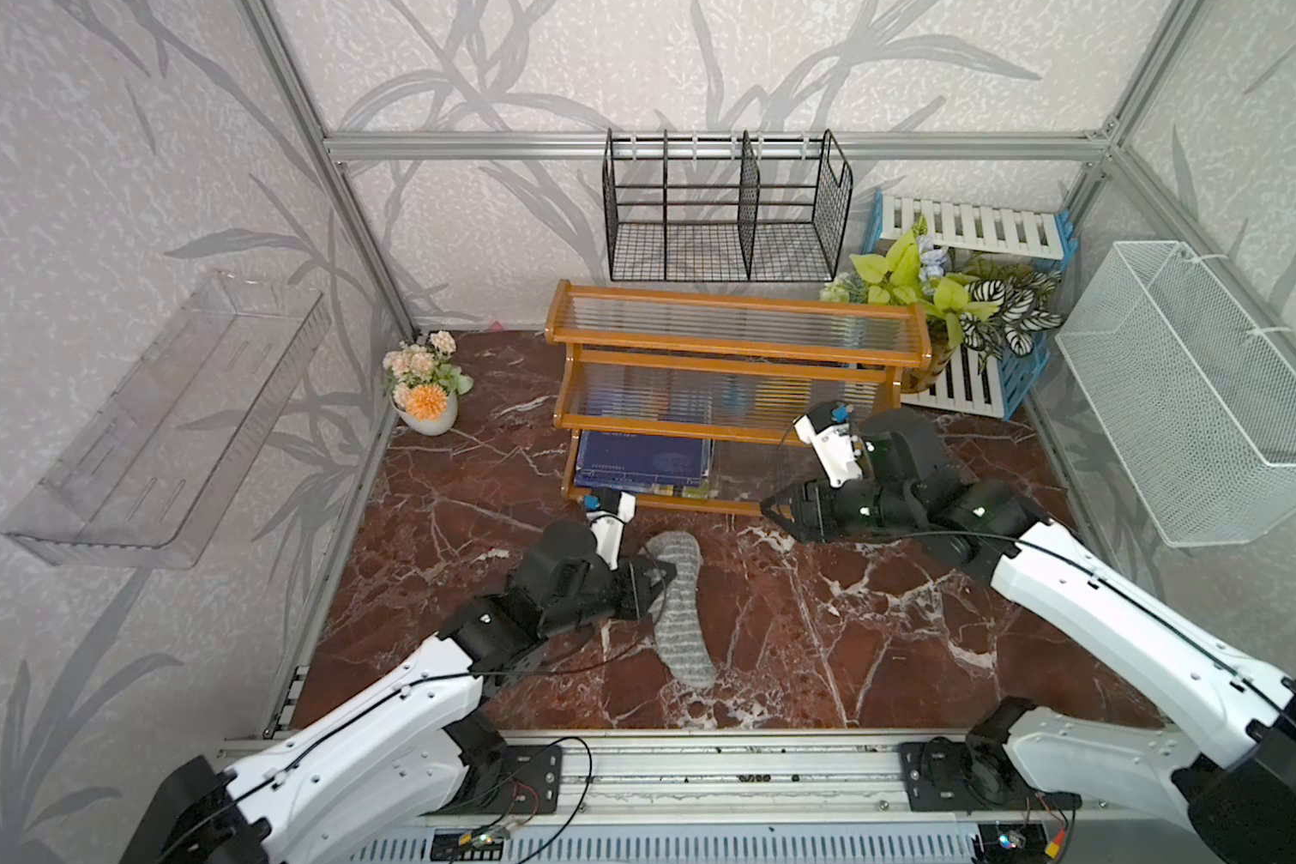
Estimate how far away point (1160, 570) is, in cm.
90.1
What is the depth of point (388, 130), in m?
0.955
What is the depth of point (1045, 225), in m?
0.994
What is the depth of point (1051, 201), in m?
1.064
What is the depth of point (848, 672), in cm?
83.3
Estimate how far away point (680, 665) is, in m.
0.729
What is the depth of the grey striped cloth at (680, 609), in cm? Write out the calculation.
Physical size ≈ 18.2 cm
Edge pixels: (671, 531), (689, 687)
Size in pixels = √((689 - 671)² + (687 - 531)²) = 157 px
Focal length ≈ 630 px
Distance = focal length · physical size / size in pixels = 630 · 18.2 / 157 = 73.0 cm
